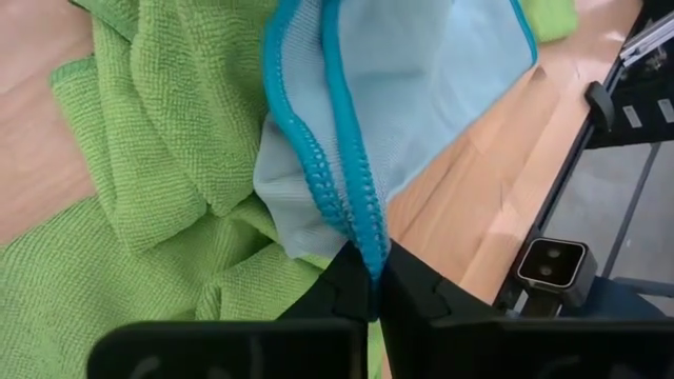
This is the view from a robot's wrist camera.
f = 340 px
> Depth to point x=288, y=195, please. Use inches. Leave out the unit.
5.2
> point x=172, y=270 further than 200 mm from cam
no
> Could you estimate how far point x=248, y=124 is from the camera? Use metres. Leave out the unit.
0.139
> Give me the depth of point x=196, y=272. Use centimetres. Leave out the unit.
15.8
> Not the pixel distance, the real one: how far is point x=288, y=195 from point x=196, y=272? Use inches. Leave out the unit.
2.5
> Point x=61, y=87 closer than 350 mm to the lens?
yes
